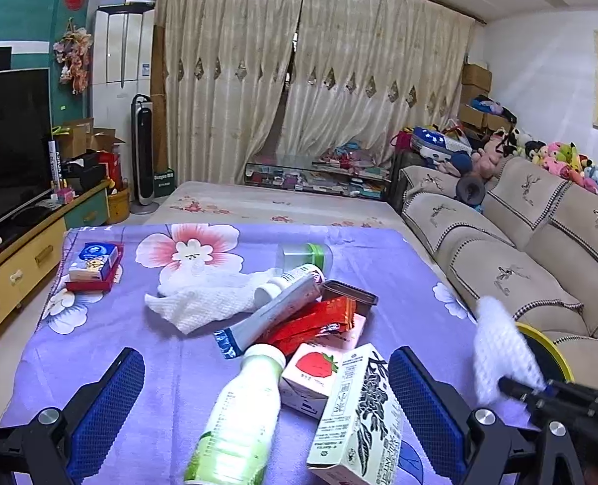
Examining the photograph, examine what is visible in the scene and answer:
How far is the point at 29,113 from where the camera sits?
3.789 ft

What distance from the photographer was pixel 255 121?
2667 mm

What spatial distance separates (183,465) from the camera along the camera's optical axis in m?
0.179

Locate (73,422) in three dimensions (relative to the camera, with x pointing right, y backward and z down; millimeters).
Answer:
(-58, -53, 46)

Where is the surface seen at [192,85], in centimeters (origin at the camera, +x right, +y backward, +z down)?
(-93.4, -244.4, -148.3)

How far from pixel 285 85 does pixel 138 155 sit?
146.8 cm

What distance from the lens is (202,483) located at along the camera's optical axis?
132 mm

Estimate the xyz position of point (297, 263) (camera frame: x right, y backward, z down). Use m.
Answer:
(-0.002, -0.410, 0.027)

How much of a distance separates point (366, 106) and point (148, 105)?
190.7cm

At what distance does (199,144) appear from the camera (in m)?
2.693

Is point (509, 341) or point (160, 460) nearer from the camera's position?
point (160, 460)

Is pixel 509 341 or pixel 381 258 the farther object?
pixel 381 258

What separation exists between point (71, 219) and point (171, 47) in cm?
188.0

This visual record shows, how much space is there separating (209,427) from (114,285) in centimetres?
27.4

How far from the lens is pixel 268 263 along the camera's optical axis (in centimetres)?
46.1

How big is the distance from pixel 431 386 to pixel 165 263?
42.0cm

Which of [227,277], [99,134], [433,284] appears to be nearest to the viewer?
[227,277]

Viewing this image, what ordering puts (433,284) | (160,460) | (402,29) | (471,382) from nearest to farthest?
(160,460) < (471,382) < (433,284) < (402,29)

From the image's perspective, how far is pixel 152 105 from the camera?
206.1 centimetres

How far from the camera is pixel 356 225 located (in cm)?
206.8

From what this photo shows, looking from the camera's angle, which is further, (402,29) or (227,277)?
(402,29)

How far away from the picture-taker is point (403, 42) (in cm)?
231.4

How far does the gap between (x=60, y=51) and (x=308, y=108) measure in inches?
87.04
